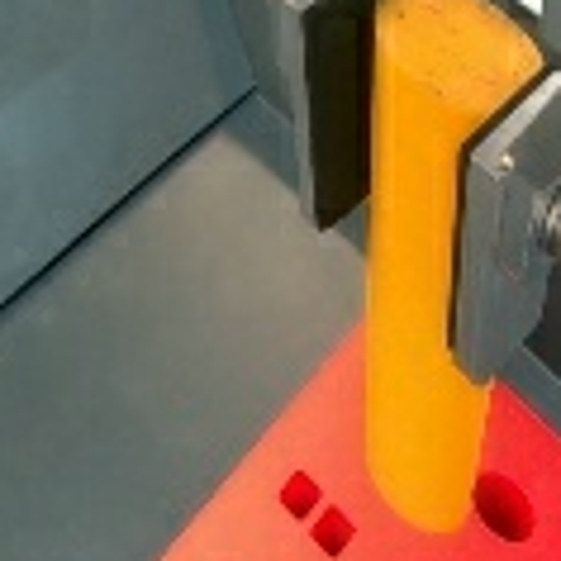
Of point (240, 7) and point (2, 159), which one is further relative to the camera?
point (240, 7)

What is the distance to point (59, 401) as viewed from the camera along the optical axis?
0.50 metres

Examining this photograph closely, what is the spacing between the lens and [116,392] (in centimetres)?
50.3

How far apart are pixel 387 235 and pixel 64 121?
1.479ft

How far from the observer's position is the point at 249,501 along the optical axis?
403 mm

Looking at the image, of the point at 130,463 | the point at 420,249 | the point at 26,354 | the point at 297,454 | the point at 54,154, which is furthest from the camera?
the point at 54,154

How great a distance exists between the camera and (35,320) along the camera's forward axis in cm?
53.6

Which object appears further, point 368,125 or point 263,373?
point 263,373

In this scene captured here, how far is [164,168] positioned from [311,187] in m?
0.45

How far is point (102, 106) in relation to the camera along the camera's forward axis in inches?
22.62

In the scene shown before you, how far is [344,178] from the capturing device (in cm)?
15.7

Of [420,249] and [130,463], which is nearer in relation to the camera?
[420,249]

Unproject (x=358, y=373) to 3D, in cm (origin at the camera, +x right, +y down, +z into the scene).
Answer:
(4.7, 4.1, 43.5)

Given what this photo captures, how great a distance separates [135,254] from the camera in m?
0.56

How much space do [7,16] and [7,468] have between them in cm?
23.4

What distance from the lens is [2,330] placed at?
0.54 metres

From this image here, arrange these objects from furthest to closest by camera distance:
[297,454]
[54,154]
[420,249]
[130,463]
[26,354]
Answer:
[54,154] > [26,354] > [130,463] > [297,454] > [420,249]

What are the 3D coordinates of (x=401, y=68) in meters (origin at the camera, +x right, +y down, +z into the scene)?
(0.022, -0.028, 0.133)

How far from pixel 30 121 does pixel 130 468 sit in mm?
203

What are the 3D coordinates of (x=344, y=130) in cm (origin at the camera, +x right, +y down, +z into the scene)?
(1.3, -2.2, 15.2)

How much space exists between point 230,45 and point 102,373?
0.23m

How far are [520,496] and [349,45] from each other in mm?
301

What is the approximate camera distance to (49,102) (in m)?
0.56
